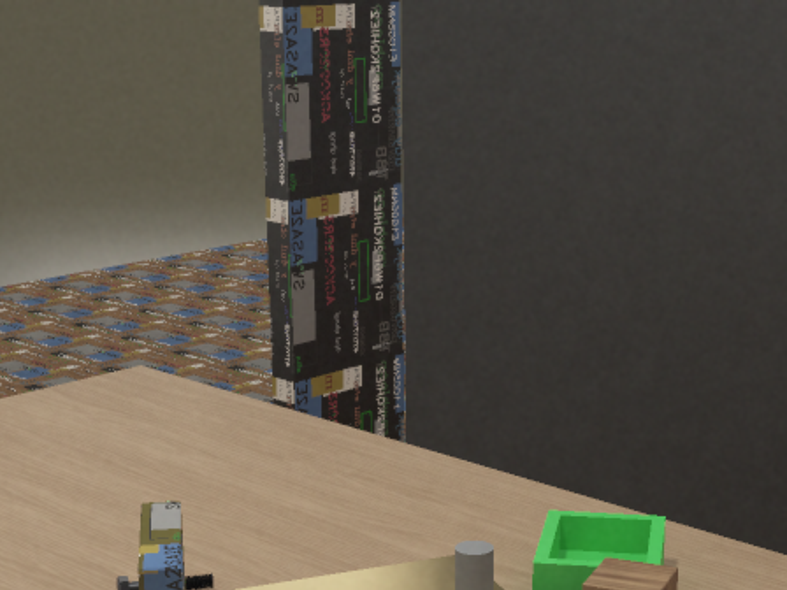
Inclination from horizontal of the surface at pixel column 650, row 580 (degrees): 0°
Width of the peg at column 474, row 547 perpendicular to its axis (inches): 0.7 inches
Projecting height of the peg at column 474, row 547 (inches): 1.6 inches
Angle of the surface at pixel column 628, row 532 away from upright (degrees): 0°
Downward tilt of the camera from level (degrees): 13°
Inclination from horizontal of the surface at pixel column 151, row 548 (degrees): 0°
